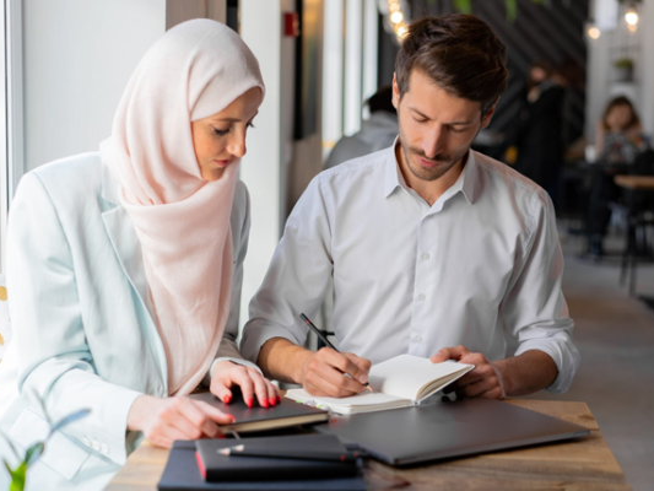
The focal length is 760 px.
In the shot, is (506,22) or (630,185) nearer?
(630,185)

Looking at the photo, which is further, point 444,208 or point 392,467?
point 444,208

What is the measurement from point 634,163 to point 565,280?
143 cm

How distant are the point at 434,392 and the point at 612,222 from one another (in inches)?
414

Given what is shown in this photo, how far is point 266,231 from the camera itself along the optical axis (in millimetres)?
3263

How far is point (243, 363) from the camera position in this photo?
1437mm

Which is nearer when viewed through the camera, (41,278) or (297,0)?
(41,278)

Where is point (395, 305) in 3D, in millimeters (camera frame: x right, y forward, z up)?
(157, 1739, -136)

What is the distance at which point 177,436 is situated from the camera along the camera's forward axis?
1100 millimetres

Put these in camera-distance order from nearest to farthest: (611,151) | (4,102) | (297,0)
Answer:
(4,102)
(297,0)
(611,151)

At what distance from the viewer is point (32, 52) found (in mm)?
1945

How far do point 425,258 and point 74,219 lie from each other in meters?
0.78

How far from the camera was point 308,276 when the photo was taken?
176cm

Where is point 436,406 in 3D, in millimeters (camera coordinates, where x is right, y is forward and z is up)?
(187, 1298, -276)

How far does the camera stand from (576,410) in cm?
135

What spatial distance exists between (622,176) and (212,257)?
7.14m

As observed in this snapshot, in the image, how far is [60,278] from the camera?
1.31 m

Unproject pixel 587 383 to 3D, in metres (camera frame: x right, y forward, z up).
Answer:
(1.44, 4.22, -0.76)

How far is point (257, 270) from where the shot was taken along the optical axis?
3.25 m

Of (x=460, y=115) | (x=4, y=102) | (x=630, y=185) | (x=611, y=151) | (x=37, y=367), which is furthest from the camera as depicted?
(x=611, y=151)

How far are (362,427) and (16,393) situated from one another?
0.68 metres

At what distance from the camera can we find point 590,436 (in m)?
1.21

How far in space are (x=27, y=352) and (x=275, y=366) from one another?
486 millimetres
